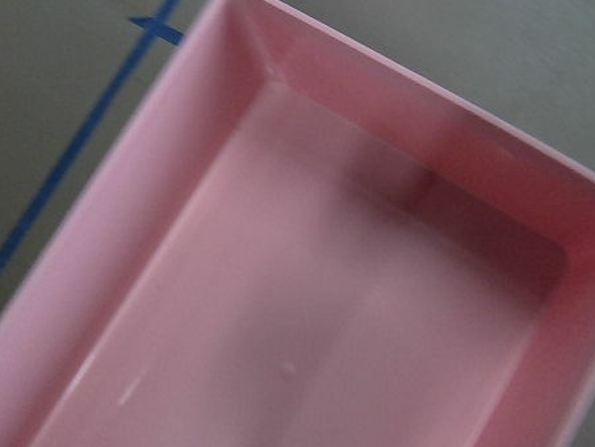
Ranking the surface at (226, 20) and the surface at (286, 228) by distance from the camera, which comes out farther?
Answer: the surface at (286, 228)
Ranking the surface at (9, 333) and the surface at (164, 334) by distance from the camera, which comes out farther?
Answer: the surface at (164, 334)
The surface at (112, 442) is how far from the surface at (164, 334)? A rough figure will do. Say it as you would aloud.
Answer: seventy-one millimetres
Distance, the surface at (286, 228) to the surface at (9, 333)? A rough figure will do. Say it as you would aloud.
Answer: one hundred sixty-five millimetres
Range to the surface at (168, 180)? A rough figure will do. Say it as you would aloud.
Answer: three hundred sixty-three millimetres
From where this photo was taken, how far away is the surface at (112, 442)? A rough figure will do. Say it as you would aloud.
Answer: three hundred eighty-seven millimetres
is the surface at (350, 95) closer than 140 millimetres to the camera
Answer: no
